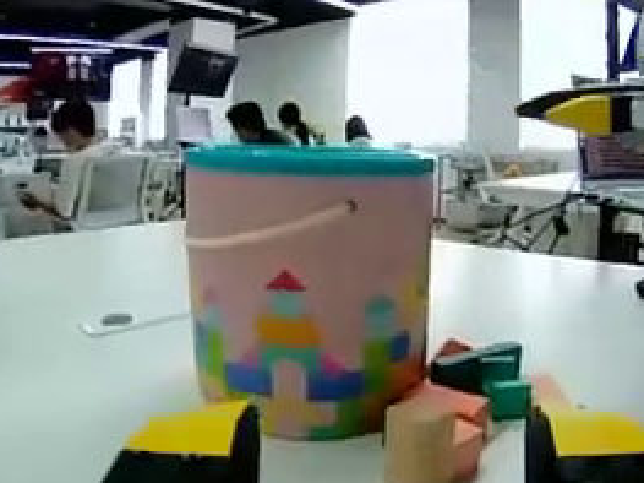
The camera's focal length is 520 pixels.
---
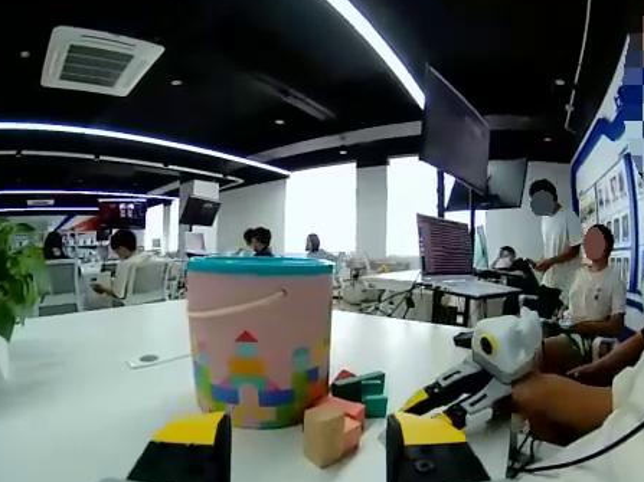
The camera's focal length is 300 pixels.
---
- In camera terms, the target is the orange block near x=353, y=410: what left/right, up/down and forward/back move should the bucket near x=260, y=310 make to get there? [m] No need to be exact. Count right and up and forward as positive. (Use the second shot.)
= (+0.11, -0.12, +0.02)
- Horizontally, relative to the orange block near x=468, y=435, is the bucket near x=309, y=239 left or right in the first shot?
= left
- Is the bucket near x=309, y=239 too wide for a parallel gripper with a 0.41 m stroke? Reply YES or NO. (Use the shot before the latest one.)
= NO
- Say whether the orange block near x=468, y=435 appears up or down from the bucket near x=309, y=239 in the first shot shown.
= down
